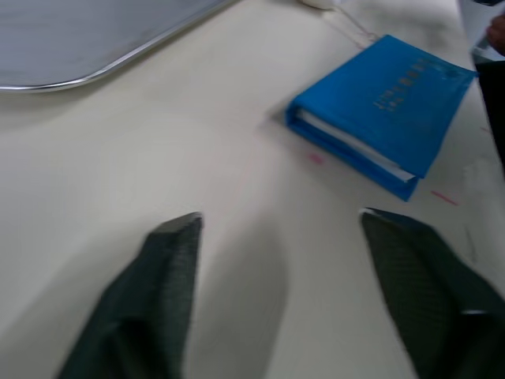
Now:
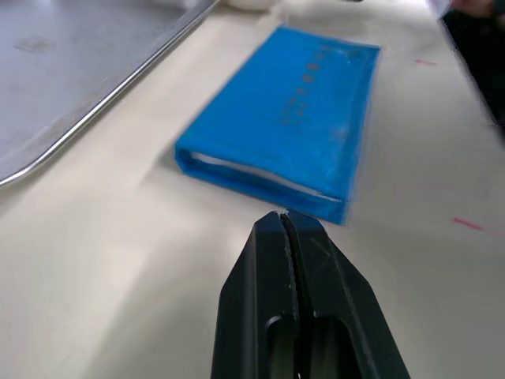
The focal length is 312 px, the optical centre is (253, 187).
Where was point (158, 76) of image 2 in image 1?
[205, 28]
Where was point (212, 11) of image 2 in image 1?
out of view
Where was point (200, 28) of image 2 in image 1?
out of view
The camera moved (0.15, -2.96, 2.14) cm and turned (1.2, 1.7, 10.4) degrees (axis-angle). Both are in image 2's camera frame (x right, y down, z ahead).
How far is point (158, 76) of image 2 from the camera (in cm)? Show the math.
Match in image 1: (205, 28)
Lens distortion: small
Without the rotation = (205, 28) rotated by (-1.2, -1.7, -10.4) degrees = (169, 47)
Shift in y = 47 − 76 = -29 px
Pixels from centre = 47 − 187 = -140 px
Depth = (focal length × move down − pixels from centre × move ahead) ÷ shift = (312 × (-2.96) − (-140) × 2.14) ÷ (-29) = (-923.52 − (-299.6)) ÷ (-29) = -623.92 ÷ (-29) = 21.5 cm
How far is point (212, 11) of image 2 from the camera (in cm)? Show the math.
Match in image 1: out of view, so can't triangulate
Depth by eye ≈ 30.0 cm
